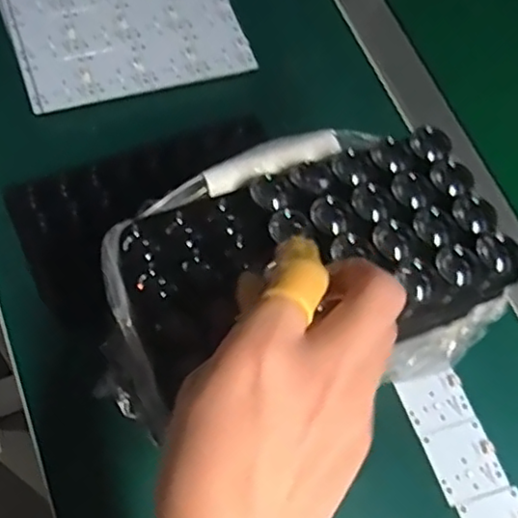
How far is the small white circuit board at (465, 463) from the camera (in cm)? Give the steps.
Edges: (450, 426), (479, 496)
Actual span ≈ 5.0 cm
Apparent span = sqrt((479 - 450)^2 + (496 - 426)^2) = 76 px
Focal length ≈ 640 px
Depth = focal length * actual span / apparent span = 640 * 5.0 / 76 = 42.1 cm
